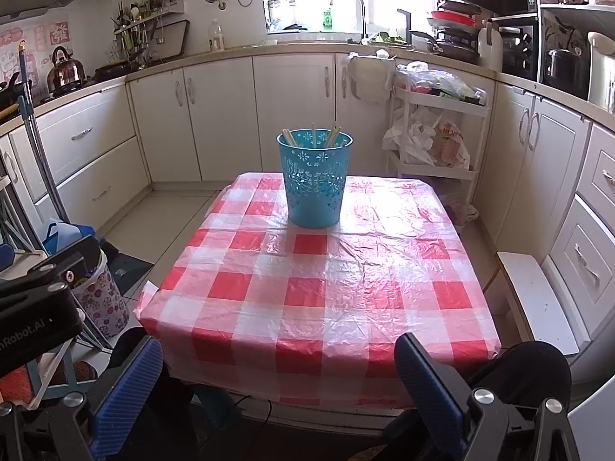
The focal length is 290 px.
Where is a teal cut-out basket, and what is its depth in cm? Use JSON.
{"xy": [314, 175], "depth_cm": 45.3}
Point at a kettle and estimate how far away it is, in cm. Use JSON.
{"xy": [66, 76], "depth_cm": 100.4}
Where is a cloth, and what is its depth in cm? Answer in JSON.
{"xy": [267, 307], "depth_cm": 38.4}
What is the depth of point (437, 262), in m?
0.430
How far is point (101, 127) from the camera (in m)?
1.152
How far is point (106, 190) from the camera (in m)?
1.290
